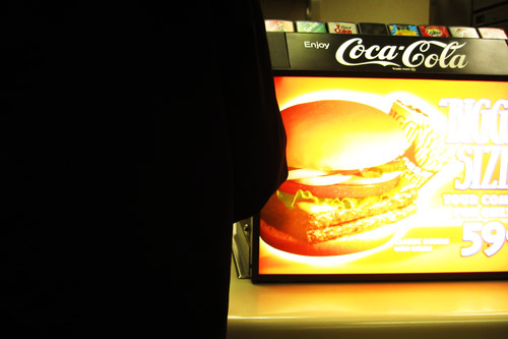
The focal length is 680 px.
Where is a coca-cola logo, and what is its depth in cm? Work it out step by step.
Pixel: (402, 54)
Endpoints: (335, 53), (465, 56)
Apparent size = √((465 - 335)² + (56 - 53)²) = 130 px
True size ≈ 24.5 cm
Distance from the camera = focal length · true size / apparent size = 680 · 24.5 / 130 = 128.2 cm
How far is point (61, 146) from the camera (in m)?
0.869
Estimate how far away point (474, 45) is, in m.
1.304
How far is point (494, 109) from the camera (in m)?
1.296
